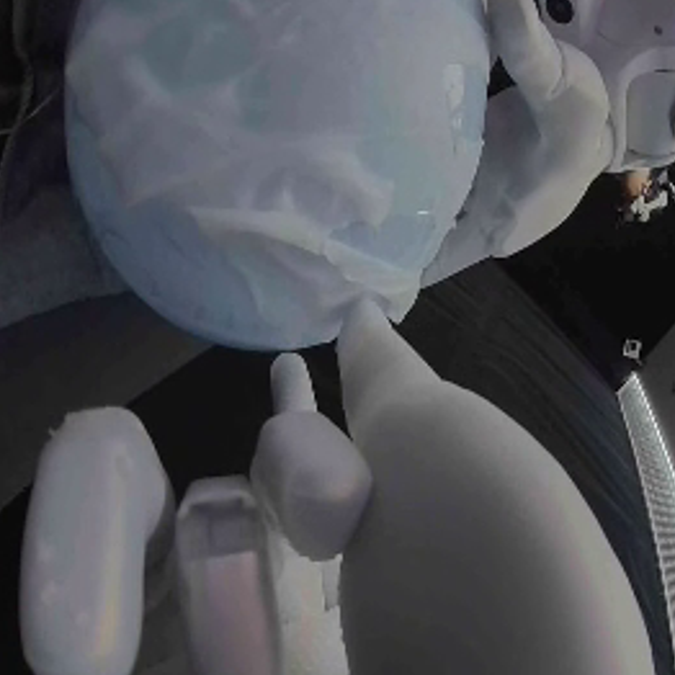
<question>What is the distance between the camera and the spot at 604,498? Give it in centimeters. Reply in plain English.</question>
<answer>The spot at 604,498 lies at roughly 104.9 cm from the camera.</answer>
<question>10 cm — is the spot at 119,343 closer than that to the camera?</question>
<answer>No.</answer>
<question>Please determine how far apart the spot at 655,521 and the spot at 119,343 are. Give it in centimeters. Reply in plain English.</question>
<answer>The distance of the spot at 655,521 from the spot at 119,343 is about 196.9 cm.</answer>
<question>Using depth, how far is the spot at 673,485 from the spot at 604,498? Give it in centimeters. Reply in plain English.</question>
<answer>As the crow flies, the spot at 673,485 to the spot at 604,498 is 60.3 cm.</answer>
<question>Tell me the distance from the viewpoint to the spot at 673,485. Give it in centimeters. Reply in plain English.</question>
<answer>The distance from the camera to the spot at 673,485 comes out to 112.6 cm.</answer>
